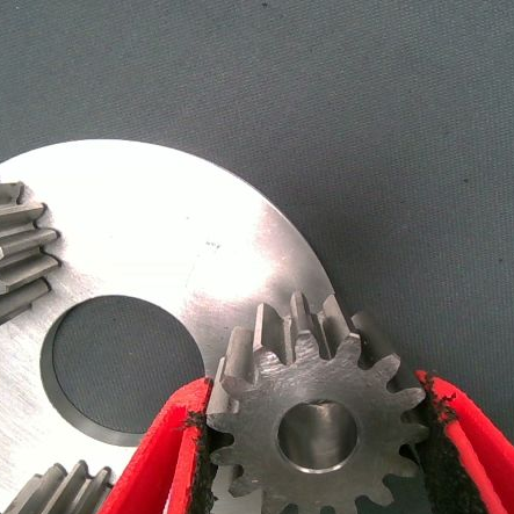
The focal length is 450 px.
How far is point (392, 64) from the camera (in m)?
0.119
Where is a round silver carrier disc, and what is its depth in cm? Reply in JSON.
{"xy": [163, 229], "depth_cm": 12.3}
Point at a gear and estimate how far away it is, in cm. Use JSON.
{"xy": [318, 426], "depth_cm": 9.1}
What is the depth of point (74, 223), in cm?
12.2
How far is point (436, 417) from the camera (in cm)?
8.0
